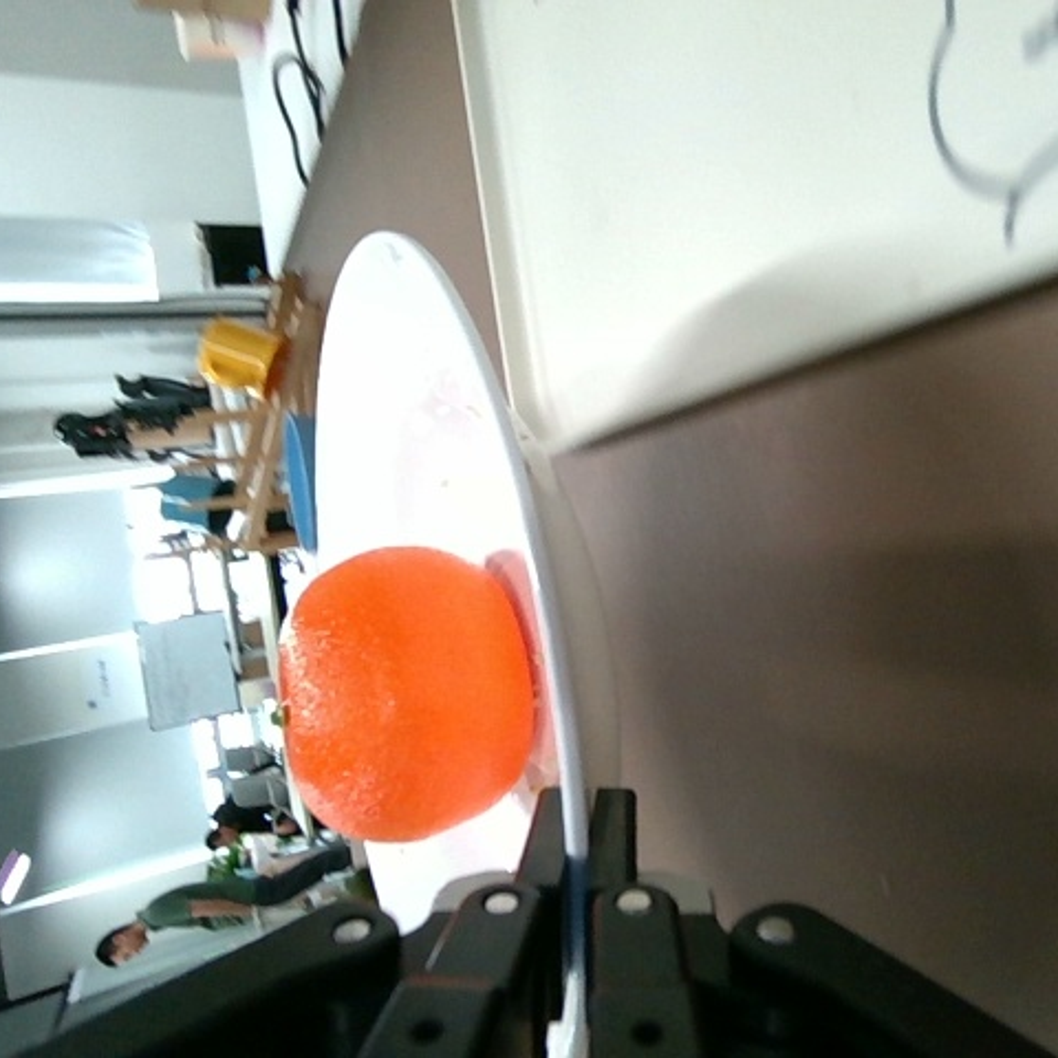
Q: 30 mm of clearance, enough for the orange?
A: Nope.
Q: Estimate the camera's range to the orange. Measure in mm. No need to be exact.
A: 181
